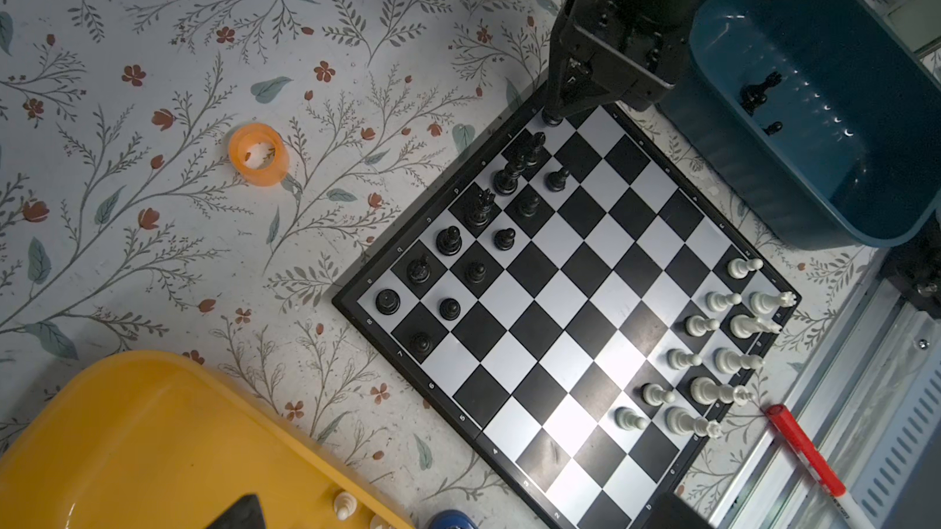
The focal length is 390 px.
Compared with the board seen at (562, 333), the white chessman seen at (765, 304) sits to the right in the photo.
compared to the yellow tray seen at (149, 445), the white chessman is more to the right in this shot.
